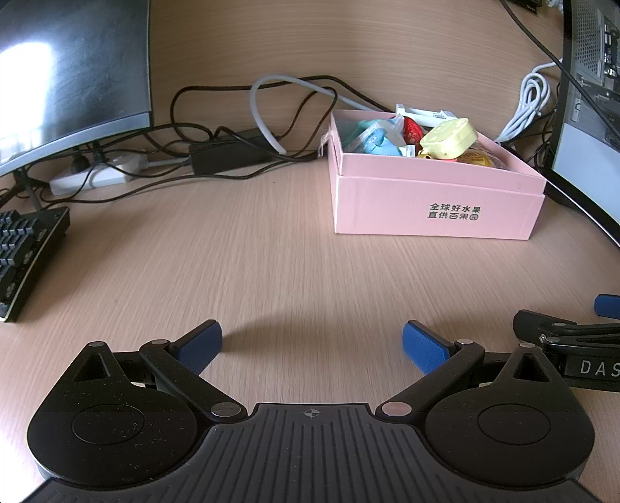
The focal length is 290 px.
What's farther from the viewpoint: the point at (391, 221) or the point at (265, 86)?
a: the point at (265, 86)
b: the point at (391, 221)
a
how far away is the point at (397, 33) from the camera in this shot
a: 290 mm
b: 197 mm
a
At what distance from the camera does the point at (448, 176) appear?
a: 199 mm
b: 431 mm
a
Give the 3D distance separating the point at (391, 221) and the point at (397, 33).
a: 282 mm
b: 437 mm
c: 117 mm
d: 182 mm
a
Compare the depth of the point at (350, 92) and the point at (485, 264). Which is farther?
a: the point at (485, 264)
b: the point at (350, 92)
b
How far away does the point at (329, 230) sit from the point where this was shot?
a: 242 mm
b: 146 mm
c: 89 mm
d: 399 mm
a
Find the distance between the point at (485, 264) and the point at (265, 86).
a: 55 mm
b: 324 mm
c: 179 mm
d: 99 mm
b
